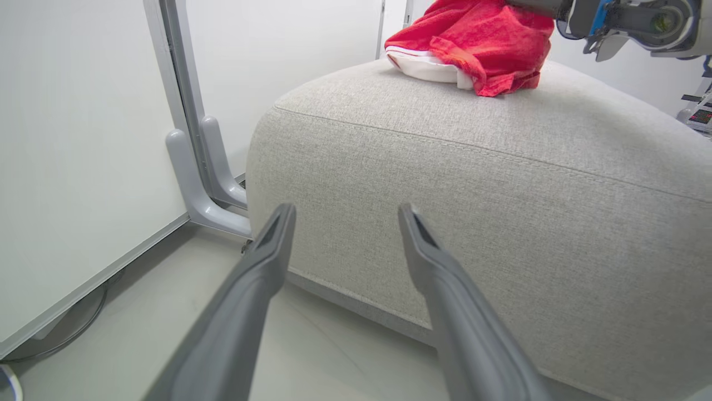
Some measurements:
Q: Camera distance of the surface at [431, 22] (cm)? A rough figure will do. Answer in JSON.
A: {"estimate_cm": 34}
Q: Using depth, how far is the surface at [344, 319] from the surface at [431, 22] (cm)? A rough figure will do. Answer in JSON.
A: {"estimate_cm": 46}
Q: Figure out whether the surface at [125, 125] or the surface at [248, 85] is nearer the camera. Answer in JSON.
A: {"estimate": "surface at [125, 125]"}
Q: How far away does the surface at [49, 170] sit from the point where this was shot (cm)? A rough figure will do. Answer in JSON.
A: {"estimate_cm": 31}
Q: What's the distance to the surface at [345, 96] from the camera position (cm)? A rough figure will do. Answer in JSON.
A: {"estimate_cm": 31}
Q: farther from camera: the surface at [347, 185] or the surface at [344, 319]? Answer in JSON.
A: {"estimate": "surface at [344, 319]"}
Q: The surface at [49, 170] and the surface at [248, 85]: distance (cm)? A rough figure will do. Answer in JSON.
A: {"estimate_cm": 39}
